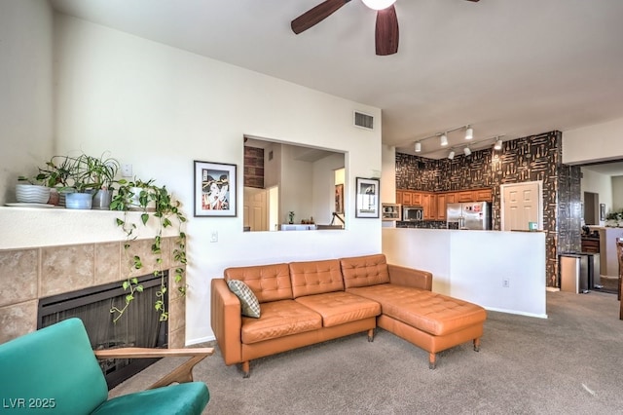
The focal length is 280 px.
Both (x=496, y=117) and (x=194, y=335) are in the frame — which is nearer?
(x=194, y=335)

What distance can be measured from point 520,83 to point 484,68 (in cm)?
71

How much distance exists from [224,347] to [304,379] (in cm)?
69

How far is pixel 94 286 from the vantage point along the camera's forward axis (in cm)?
207

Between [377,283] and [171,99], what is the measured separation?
3189 mm

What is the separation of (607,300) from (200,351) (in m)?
6.16

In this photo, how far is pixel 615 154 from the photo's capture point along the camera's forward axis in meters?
4.62

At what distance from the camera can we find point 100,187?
2.17 metres

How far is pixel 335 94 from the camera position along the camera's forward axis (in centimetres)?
382

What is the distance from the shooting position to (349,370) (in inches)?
93.4

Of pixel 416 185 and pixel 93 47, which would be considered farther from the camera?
pixel 416 185

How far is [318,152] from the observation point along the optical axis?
573 centimetres

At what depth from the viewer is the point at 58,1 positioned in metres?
2.22

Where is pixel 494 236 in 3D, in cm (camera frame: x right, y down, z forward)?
(269, 42, 408)

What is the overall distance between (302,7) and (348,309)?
8.78ft

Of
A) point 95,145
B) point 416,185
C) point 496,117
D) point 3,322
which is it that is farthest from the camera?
point 416,185

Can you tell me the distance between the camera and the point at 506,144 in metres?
5.96

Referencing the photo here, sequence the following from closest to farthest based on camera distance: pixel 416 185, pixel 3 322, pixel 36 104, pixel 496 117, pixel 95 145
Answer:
pixel 3 322, pixel 36 104, pixel 95 145, pixel 496 117, pixel 416 185

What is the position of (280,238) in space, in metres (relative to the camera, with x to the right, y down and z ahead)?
(-0.38, 0.38, 3.43)

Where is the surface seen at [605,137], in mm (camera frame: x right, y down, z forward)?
(5033, -1190, 4746)

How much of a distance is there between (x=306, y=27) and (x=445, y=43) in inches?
60.1

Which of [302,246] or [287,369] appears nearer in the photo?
[287,369]

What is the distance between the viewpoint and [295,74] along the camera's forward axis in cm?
330
